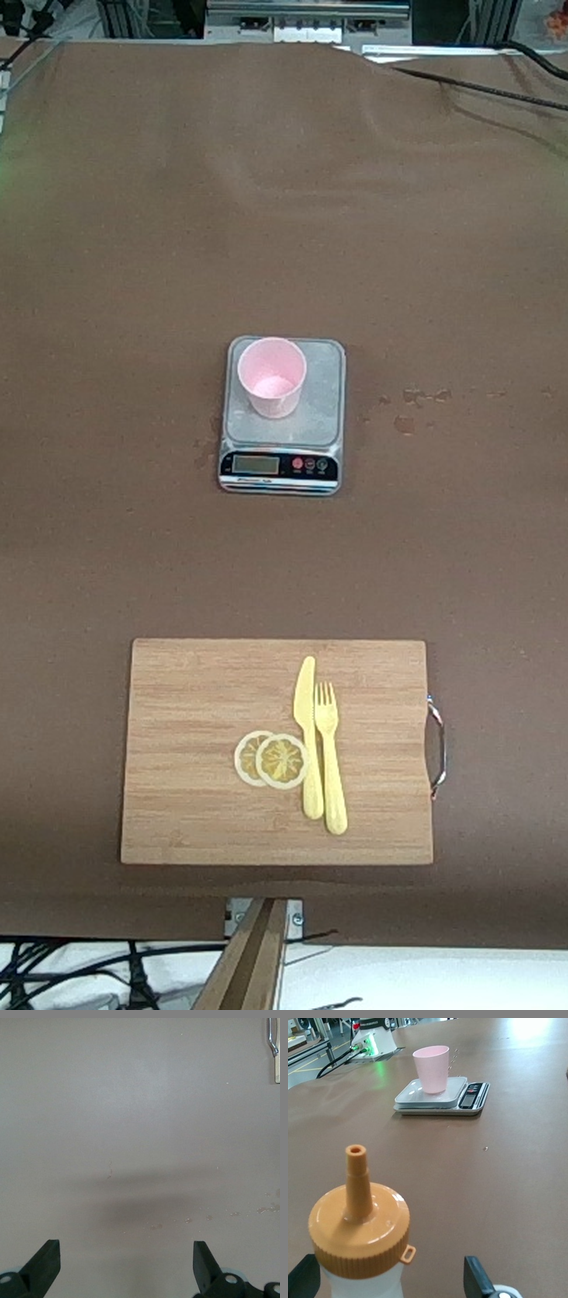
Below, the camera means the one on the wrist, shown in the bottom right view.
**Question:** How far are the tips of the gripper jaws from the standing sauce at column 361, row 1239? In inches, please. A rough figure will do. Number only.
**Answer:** 2

